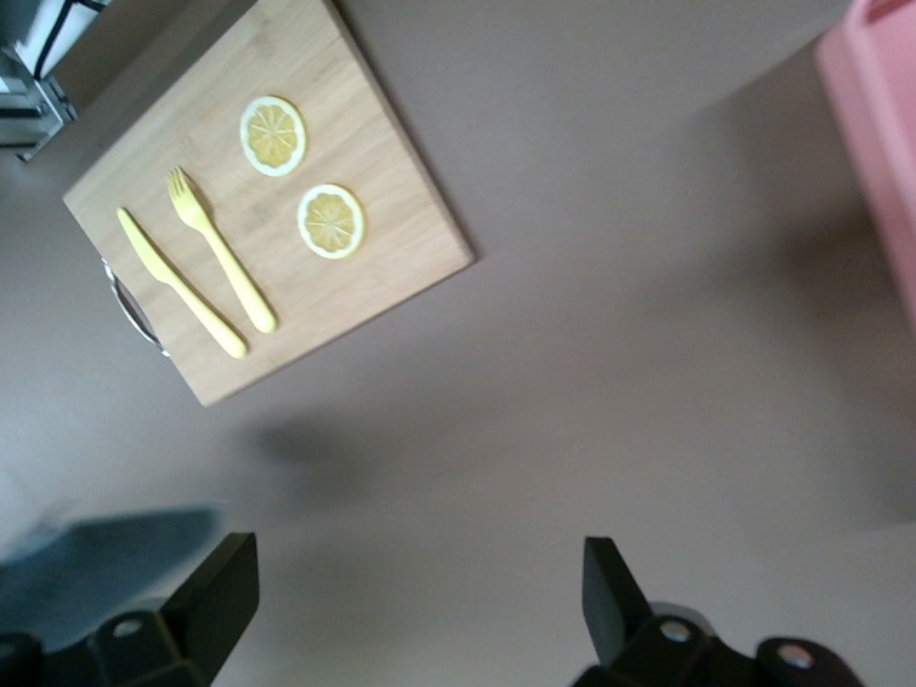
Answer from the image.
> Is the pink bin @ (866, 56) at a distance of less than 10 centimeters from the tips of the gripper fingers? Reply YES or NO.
NO
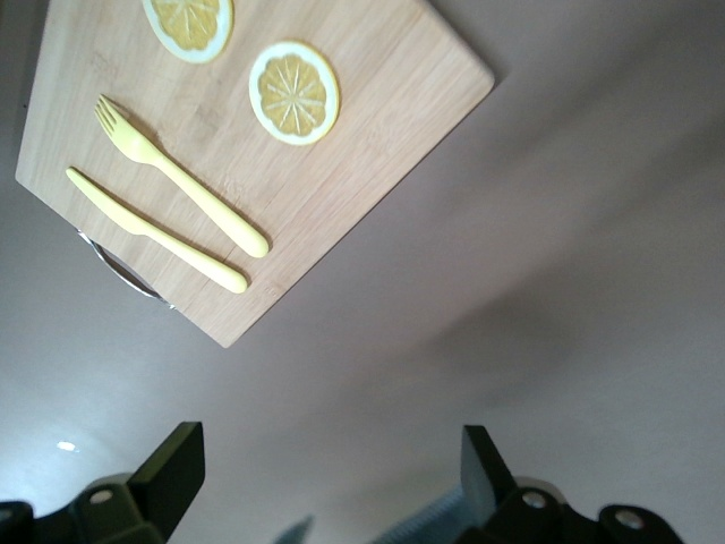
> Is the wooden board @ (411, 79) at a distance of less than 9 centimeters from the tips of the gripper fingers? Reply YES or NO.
NO
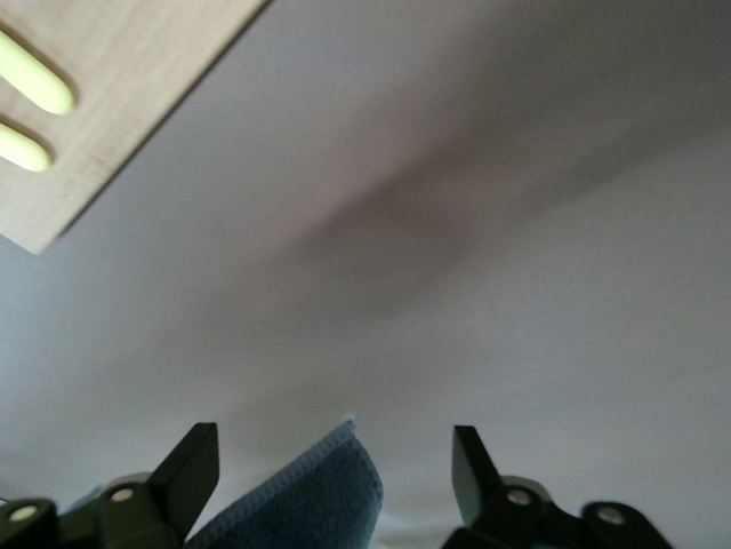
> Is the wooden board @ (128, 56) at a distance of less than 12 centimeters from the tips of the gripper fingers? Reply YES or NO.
NO
